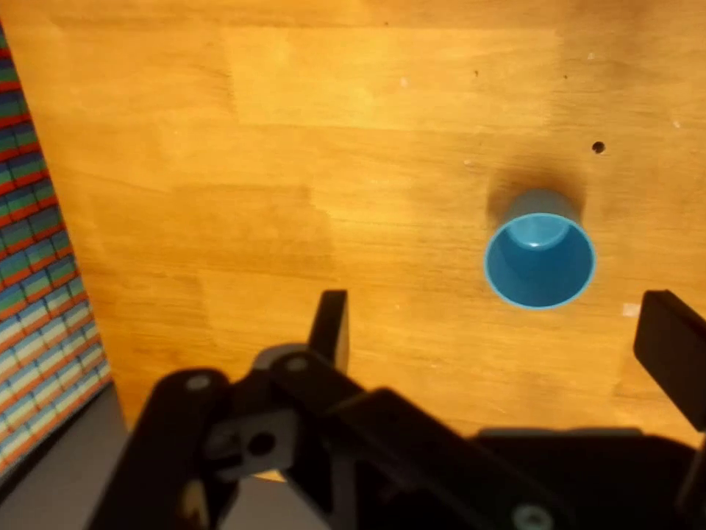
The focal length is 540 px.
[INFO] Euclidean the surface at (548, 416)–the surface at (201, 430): 512 millimeters.
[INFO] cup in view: True.
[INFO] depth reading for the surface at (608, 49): 383 millimeters.
